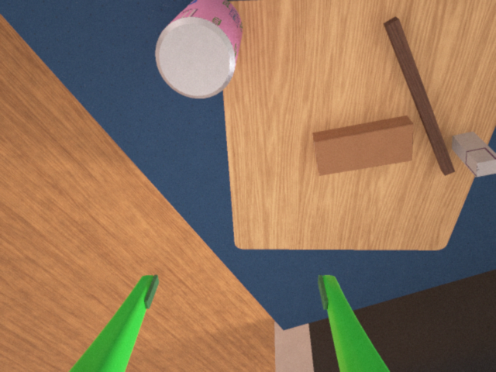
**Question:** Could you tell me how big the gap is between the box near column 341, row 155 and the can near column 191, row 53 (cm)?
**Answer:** ~14.1cm.

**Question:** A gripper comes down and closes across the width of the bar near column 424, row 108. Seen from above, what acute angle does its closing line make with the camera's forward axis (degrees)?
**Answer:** ~57°.

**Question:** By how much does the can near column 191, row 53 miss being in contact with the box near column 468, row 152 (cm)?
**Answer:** ~29.0cm.

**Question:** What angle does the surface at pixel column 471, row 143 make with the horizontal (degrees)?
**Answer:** ~90°.

